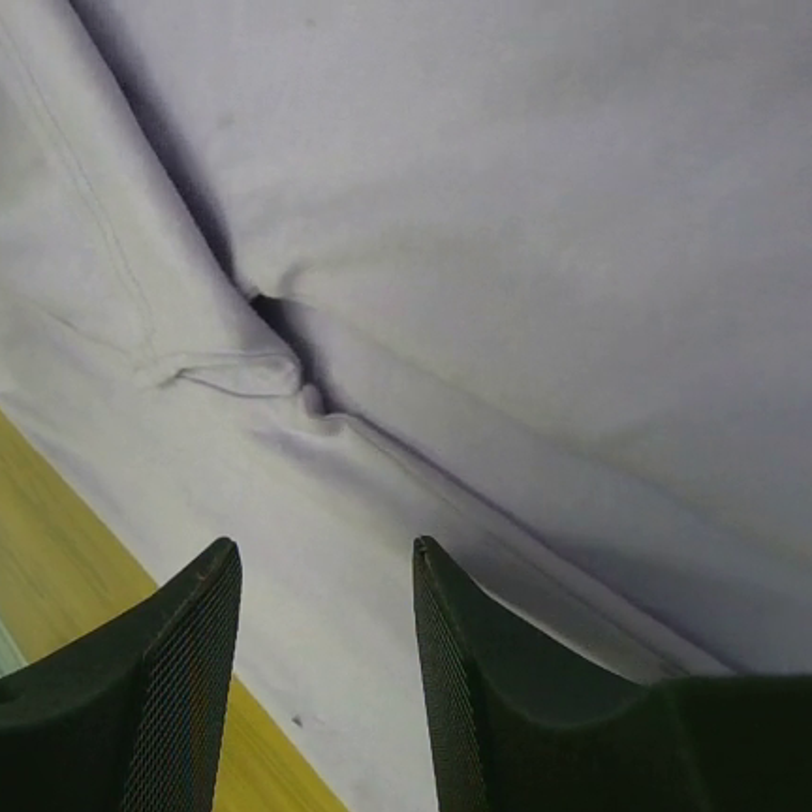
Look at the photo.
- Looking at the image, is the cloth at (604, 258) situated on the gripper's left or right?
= right
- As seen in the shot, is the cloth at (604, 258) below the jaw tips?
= no
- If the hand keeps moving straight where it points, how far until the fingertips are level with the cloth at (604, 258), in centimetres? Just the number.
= 2.3
